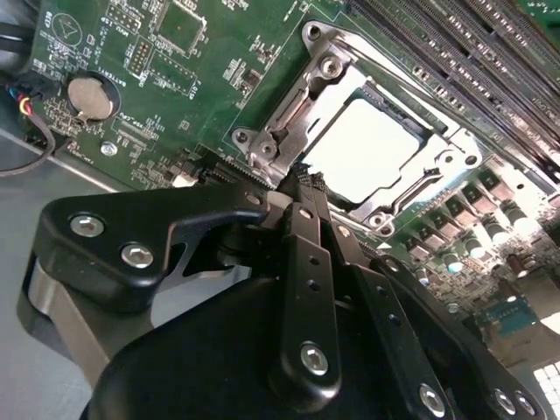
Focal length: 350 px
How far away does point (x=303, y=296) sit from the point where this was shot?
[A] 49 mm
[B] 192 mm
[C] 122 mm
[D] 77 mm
[D] 77 mm
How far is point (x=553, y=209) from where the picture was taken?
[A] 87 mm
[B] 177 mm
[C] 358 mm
[B] 177 mm
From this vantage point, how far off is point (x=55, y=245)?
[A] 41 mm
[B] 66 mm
[B] 66 mm
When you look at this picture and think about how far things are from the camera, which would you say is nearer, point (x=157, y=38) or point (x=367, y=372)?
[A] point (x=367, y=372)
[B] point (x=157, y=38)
[A] point (x=367, y=372)
